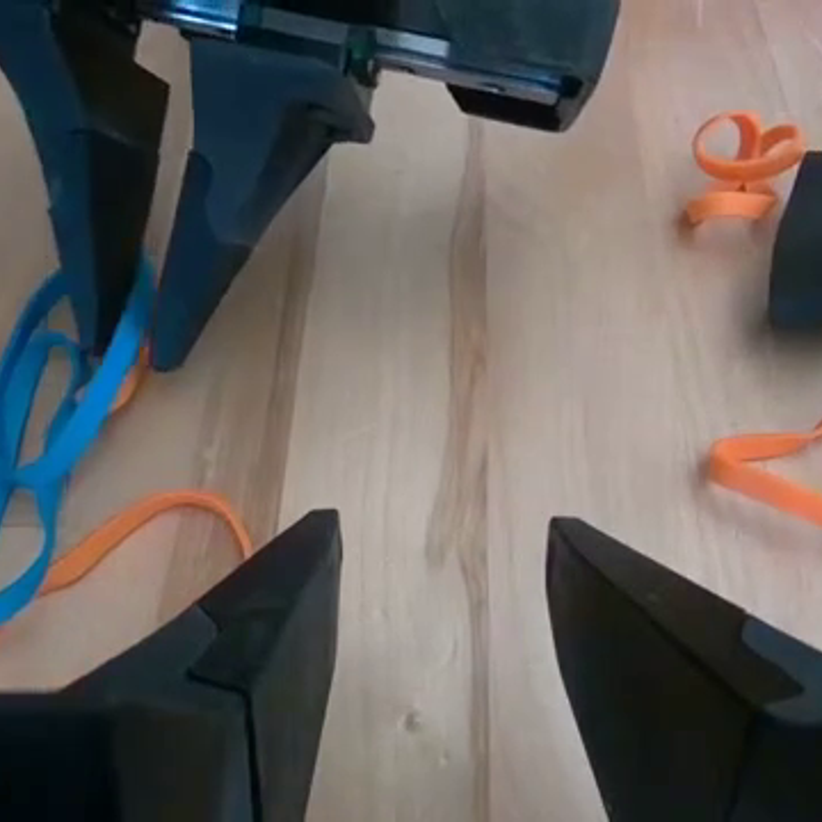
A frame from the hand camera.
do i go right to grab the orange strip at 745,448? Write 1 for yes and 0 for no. 1
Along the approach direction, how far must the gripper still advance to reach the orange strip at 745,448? 2.4 inches in the pointing direction.
